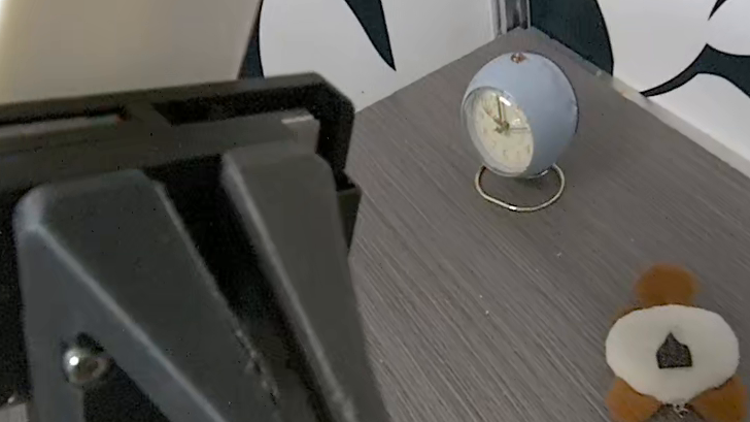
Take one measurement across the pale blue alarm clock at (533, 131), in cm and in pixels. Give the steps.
Real size ≈ 8.6 cm
Edge pixels: (468, 131), (575, 131)
Size in pixels = 575 - 468 = 107 px
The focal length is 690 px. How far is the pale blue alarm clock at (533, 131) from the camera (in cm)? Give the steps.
Depth = focal length · real size / size in pixels = 690 · 8.6 / 107 = 55.5 cm
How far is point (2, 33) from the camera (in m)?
0.11
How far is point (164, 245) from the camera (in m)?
0.11
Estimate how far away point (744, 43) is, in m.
0.54
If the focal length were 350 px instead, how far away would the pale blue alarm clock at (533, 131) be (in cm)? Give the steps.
Depth = focal length · real size / size in pixels = 350 · 8.6 / 107 = 28.1 cm
